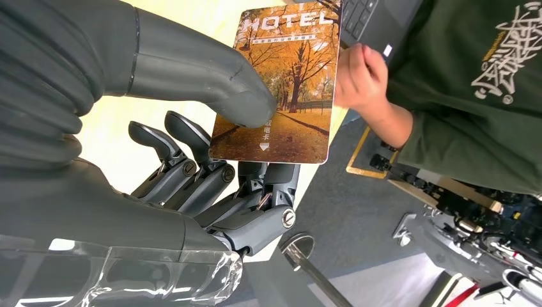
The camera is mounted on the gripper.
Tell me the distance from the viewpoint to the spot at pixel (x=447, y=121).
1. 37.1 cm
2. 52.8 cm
2

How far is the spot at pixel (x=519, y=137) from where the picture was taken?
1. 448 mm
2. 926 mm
1

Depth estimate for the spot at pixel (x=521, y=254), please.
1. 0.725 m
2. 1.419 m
2

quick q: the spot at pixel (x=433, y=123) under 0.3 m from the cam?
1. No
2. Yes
1

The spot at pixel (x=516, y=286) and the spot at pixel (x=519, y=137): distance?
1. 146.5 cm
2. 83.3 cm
1

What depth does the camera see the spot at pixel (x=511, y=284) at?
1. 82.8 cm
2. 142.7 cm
2

